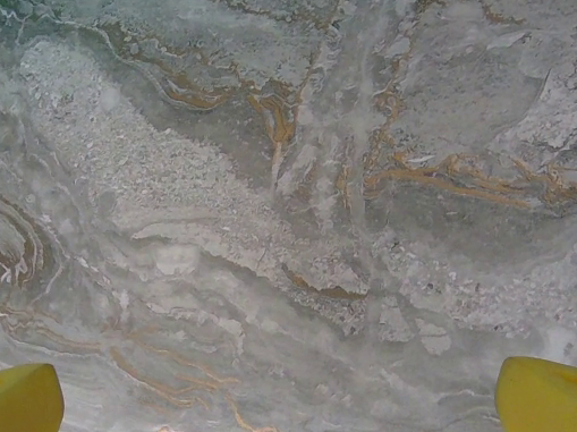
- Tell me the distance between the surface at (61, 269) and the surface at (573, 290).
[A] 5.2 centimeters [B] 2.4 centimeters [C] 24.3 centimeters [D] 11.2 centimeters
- [C]
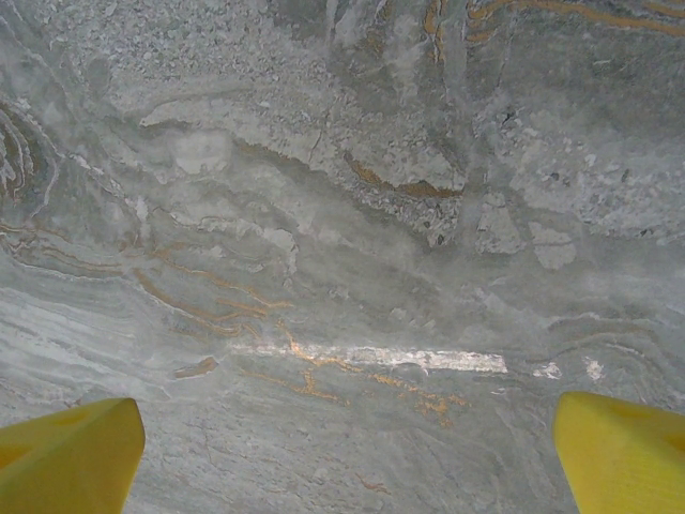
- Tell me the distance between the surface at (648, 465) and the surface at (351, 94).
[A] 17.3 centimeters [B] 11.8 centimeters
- [B]
